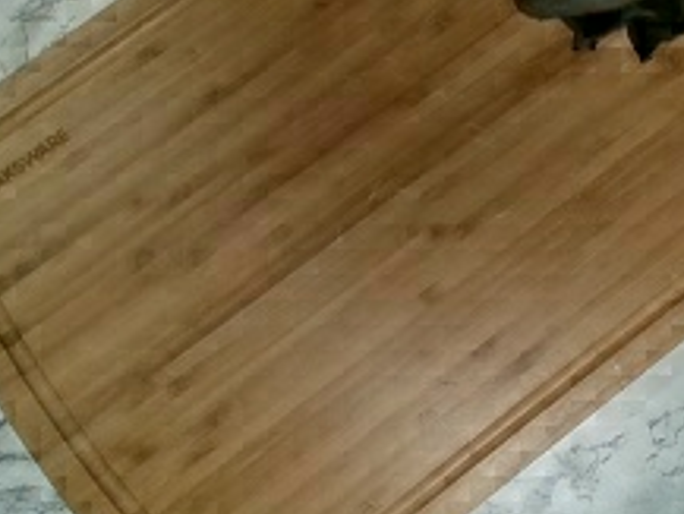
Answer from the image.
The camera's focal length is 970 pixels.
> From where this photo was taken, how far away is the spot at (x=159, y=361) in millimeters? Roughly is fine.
~462 millimeters
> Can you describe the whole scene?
A rectangular wooden cutting board with a groove near its edges lies on a white and grey marble-patterned surface. Dark lettering is partly visible on the board at the left, and a dark gripper pokes in at the top right. Nothing else is on the board.
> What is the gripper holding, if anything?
Nothing that can be seen.
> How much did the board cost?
The photo can't tell me that.
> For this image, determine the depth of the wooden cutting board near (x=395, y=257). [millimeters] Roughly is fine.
~454 millimeters
